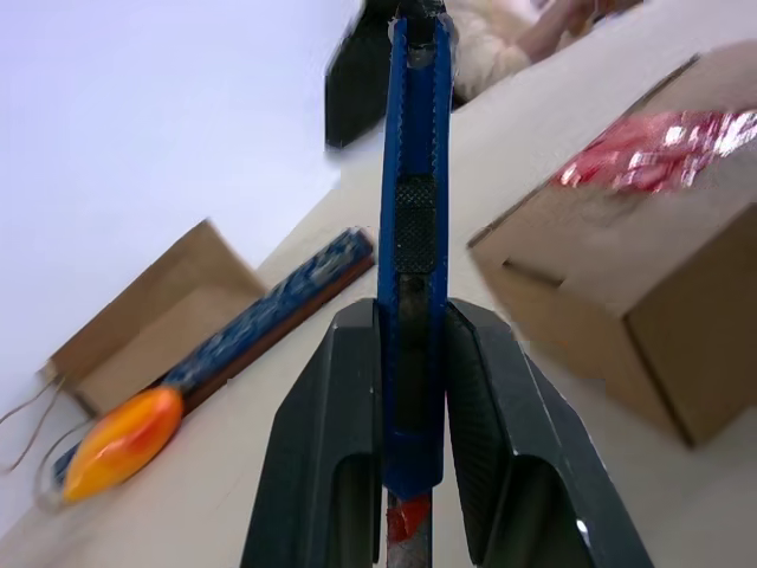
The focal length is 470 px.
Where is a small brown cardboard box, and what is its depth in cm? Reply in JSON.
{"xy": [632, 289], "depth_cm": 12.5}
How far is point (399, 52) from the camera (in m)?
0.107
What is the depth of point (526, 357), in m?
0.073
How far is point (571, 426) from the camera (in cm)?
6.4
